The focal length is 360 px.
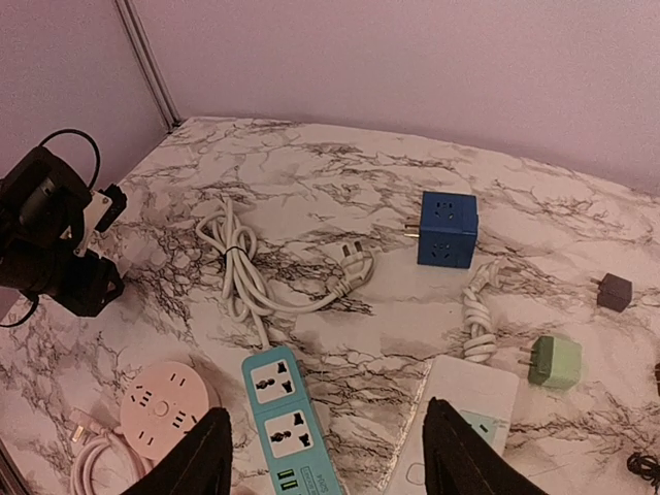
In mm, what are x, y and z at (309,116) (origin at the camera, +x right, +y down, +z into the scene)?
(-21, -235, 621)

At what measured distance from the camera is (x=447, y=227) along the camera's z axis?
0.331 meters

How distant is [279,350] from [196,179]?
1.203ft

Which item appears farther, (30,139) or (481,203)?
(30,139)

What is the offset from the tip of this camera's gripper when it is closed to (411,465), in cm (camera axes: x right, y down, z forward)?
(6.6, 11.3, 13.2)

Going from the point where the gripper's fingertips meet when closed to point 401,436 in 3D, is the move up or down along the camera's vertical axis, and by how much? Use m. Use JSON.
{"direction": "down", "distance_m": 0.110}

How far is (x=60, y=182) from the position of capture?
228 mm

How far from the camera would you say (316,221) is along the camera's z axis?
0.449 meters

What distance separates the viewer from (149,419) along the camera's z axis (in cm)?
27.8

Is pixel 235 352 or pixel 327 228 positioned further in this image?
pixel 327 228

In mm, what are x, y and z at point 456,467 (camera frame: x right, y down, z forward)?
(31, 52, 68)

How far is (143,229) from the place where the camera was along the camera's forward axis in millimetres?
503

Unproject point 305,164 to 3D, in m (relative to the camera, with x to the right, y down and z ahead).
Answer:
(-0.024, -0.122, 0.532)

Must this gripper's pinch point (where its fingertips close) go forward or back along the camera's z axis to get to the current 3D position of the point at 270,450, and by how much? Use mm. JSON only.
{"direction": "forward", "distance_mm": 156}

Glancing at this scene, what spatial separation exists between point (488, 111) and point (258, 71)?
0.400m

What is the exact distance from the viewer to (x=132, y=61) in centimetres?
64.0

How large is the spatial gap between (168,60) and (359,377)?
72.0 centimetres

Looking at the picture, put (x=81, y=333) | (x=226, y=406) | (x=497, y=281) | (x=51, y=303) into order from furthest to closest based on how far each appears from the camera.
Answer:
(x=51, y=303), (x=81, y=333), (x=497, y=281), (x=226, y=406)

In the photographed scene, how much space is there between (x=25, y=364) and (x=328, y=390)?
17.21 inches

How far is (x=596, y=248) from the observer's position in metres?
0.346

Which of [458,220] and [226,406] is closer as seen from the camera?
[226,406]

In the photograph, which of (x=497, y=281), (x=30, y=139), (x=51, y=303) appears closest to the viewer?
(x=497, y=281)

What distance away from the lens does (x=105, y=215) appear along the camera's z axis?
1.108 ft

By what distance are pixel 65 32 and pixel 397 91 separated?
2.074 ft

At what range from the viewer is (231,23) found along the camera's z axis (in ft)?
1.732

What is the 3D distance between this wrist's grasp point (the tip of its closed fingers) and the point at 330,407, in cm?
22.2

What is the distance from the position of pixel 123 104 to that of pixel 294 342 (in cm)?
65.5
